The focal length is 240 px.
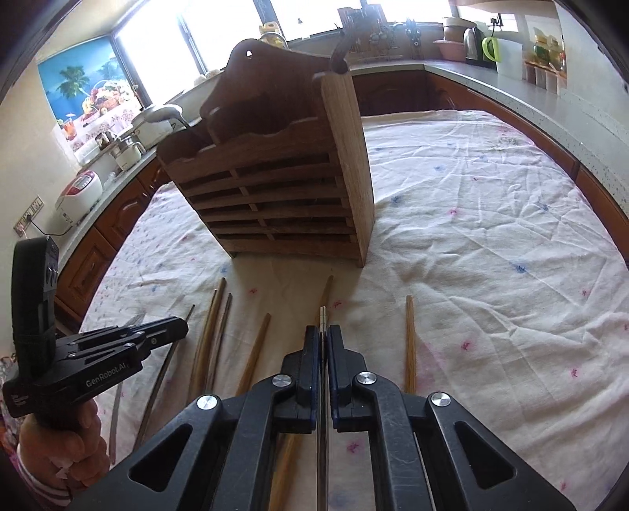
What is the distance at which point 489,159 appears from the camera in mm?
230

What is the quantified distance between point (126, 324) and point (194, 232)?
6.15 inches

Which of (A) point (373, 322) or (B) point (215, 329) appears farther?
(B) point (215, 329)

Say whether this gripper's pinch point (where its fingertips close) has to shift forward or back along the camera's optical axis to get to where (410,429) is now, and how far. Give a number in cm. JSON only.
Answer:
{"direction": "back", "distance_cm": 7.7}

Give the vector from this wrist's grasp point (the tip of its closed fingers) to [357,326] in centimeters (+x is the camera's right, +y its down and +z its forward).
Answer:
(2.4, 0.1, 2.7)

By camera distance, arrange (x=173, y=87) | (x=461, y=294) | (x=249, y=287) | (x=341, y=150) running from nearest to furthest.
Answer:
(x=341, y=150) → (x=461, y=294) → (x=249, y=287) → (x=173, y=87)

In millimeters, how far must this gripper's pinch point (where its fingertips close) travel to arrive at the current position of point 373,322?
43

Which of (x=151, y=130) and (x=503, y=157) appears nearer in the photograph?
(x=503, y=157)

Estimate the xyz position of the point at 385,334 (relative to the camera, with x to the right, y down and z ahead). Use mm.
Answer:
(42, 41, 148)

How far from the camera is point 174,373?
16.8 cm

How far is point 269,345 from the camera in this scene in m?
0.165

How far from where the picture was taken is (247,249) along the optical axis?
0.219 m

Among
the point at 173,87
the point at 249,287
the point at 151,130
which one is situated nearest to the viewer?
the point at 249,287

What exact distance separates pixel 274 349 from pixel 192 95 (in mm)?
2066

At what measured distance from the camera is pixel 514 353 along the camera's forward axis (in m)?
0.108

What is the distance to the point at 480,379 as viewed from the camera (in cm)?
10.9

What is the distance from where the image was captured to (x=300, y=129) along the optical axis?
110mm

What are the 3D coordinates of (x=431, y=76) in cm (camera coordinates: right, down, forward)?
(46.1, -79.7, 67.8)

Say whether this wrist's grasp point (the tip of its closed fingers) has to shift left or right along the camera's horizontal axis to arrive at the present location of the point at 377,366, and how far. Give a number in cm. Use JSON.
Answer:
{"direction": "right", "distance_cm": 3.4}

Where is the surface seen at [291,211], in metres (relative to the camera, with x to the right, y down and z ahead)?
(-0.019, -0.040, 0.162)

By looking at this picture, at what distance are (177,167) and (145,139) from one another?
1.762m

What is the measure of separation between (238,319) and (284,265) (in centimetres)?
6.1

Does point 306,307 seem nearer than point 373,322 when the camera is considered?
No

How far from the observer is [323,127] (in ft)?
0.347

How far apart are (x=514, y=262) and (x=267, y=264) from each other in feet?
0.694

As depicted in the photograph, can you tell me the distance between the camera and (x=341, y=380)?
7.6 cm

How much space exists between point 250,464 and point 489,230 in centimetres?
22.1
